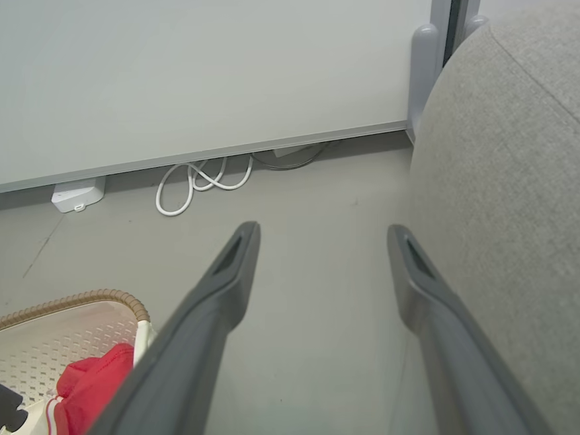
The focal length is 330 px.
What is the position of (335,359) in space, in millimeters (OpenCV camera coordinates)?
(58, 182, 408)

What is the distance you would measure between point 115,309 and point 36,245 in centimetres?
43.9

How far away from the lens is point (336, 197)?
599mm

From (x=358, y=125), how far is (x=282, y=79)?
0.164m

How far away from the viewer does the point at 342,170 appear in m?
0.648

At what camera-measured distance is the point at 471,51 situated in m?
0.227

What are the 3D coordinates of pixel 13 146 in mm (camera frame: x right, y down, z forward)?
(-504, -130, 624)

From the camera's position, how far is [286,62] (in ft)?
1.669

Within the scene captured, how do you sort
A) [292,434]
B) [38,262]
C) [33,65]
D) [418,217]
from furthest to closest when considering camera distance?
[38,262]
[33,65]
[292,434]
[418,217]

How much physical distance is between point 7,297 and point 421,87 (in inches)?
31.51

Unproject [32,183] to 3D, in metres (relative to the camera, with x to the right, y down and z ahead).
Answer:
(-0.516, -0.068, 0.689)

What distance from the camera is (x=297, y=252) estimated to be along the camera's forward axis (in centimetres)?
53.4

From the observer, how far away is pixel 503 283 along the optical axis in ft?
0.511

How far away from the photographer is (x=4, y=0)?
1.467 feet

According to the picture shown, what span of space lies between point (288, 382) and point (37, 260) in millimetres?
538

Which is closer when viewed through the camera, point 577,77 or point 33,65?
point 577,77

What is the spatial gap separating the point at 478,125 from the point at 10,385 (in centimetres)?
55.9

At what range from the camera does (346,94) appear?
1.798ft

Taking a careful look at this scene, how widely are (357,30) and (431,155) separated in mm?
311

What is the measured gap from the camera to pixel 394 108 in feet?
1.861

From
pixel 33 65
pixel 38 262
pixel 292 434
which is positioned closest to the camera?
pixel 292 434

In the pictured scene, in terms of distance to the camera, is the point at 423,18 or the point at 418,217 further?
the point at 423,18

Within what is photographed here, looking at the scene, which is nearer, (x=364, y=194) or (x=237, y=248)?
(x=237, y=248)
